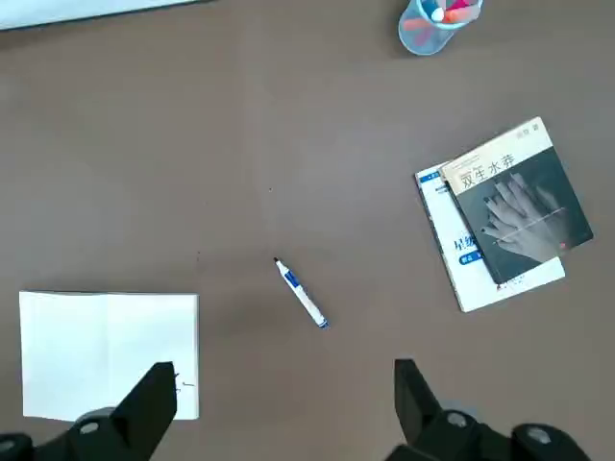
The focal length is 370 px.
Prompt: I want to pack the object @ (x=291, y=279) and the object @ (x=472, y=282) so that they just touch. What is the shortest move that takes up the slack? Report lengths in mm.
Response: 208 millimetres.

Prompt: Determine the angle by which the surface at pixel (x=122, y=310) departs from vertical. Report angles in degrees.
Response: 89 deg.

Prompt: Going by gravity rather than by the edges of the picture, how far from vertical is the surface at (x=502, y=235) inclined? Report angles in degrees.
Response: 86 deg.

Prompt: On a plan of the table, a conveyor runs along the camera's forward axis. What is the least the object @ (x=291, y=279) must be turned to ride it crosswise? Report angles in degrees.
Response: 55 deg.

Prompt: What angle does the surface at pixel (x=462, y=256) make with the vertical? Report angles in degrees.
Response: 88 deg.

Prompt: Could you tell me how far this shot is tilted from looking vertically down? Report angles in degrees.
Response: 3 deg.

